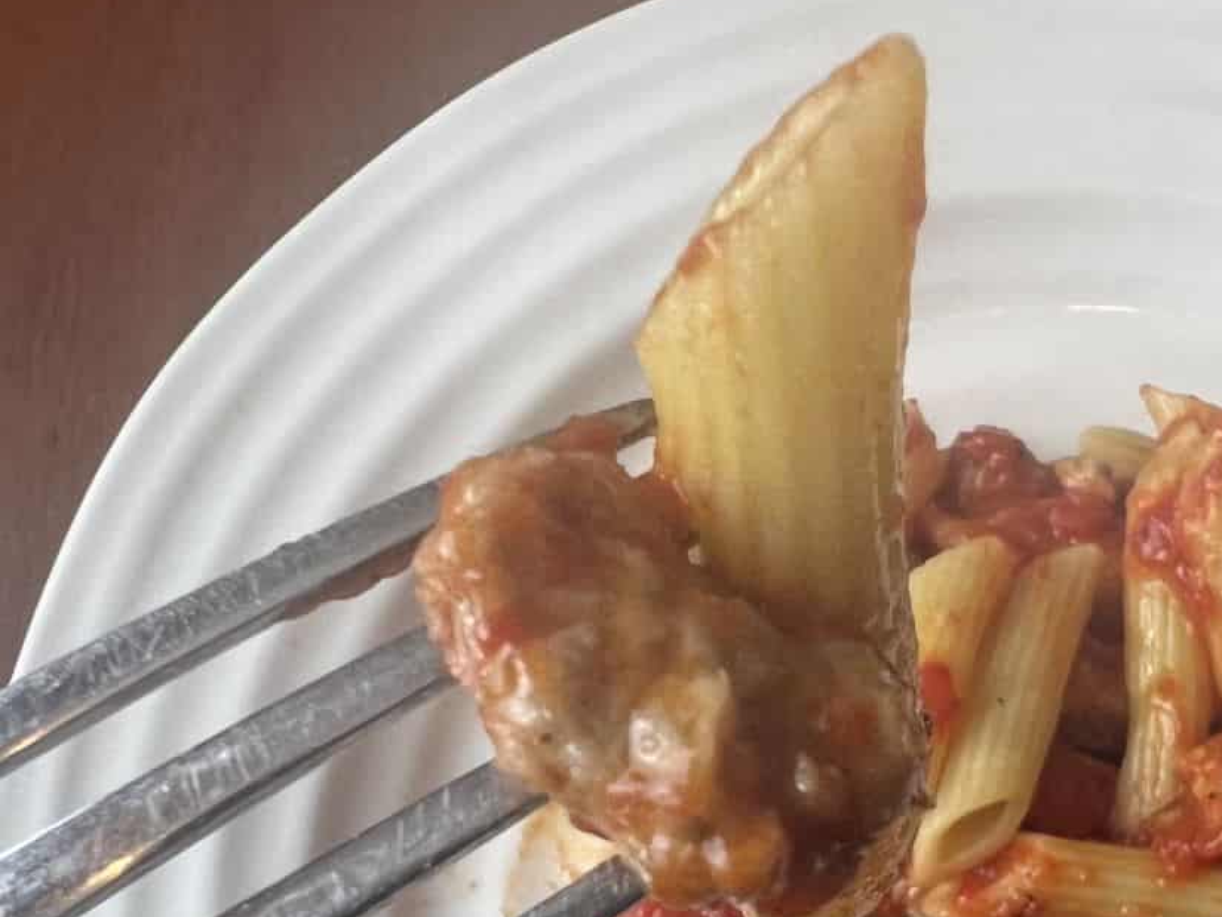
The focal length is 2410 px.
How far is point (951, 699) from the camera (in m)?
0.173
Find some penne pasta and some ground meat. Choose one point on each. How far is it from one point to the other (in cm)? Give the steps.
Penne pasta: pixel (807, 399), depth ≈ 13.1 cm
Ground meat: pixel (657, 683), depth ≈ 12.6 cm
Difference in the image plane ≈ 1.7 cm
Depth difference = 13.1 - 12.6 = 0.5 cm
Distance = √(difference in the image plane² + depth difference²) = √(1.7² + 0.5²) = 1.8 cm
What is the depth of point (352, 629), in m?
0.190
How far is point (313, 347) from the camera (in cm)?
19.5
